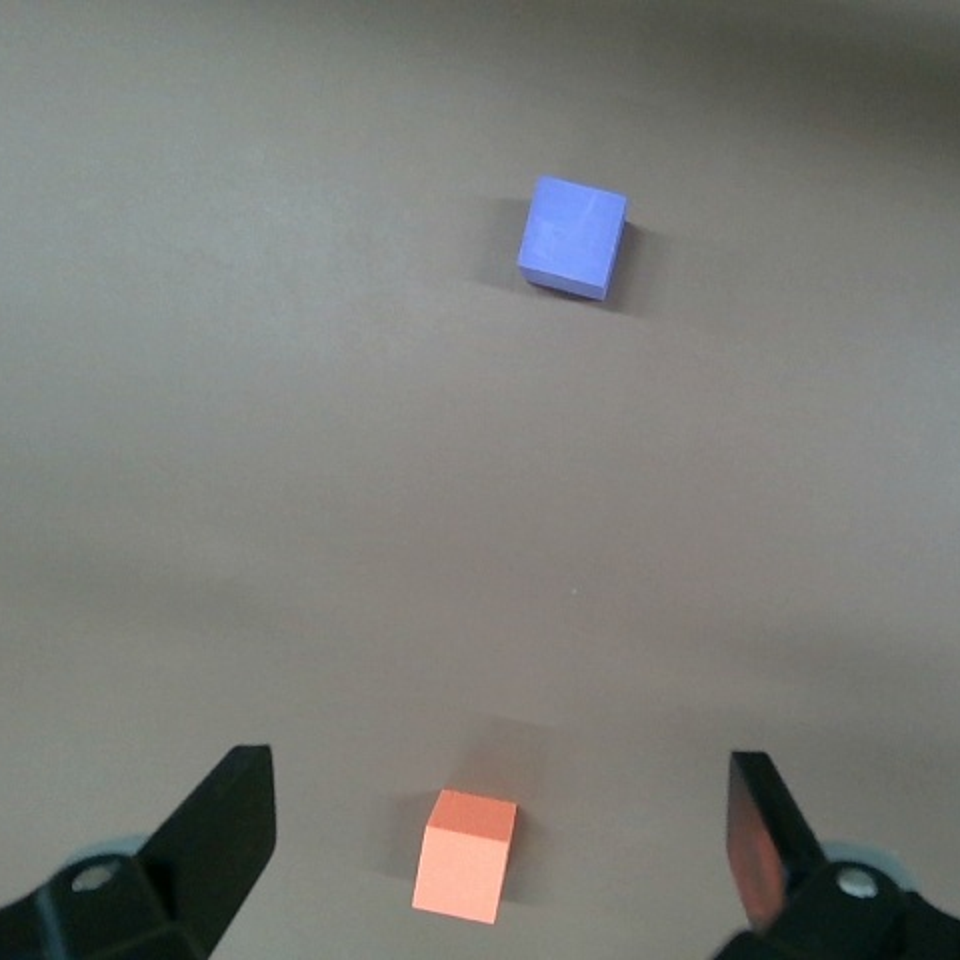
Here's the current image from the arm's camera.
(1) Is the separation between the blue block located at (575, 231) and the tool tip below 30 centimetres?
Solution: no
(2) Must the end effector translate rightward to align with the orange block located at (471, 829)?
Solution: no
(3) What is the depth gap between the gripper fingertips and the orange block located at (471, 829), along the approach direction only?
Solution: around 14.5 inches
